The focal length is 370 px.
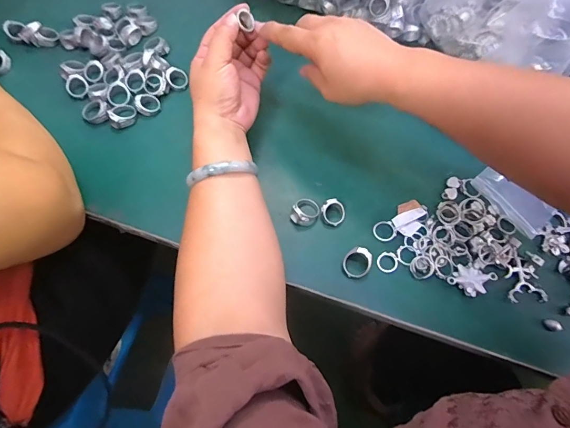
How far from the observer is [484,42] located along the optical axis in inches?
16.74

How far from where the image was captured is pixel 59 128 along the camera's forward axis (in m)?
0.41

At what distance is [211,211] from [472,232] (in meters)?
0.26

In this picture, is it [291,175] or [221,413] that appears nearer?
[221,413]

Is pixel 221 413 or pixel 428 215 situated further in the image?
pixel 428 215

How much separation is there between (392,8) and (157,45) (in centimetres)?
29.4

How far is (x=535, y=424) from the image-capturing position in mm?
239

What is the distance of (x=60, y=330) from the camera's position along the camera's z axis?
0.41 metres

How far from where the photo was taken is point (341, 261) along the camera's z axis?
0.37 m

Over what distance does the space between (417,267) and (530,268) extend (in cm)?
11.1

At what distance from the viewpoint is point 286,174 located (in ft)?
1.33

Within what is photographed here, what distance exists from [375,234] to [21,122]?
0.35 metres

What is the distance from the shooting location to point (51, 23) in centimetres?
47.6

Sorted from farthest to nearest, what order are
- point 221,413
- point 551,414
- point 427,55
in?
point 427,55 > point 551,414 > point 221,413

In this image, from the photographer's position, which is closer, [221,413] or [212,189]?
[221,413]

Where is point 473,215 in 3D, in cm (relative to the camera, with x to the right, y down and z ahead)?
(19.2, 0.2, 38.4)

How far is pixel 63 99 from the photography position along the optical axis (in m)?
0.43

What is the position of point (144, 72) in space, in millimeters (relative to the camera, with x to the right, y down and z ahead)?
(-165, -167, 440)

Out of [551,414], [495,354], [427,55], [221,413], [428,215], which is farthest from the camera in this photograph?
[428,215]

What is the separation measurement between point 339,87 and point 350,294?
190 mm

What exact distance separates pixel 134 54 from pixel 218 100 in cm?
17.8

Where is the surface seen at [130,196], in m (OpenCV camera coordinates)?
(-0.158, -0.018, 0.381)

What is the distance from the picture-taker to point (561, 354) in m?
0.34
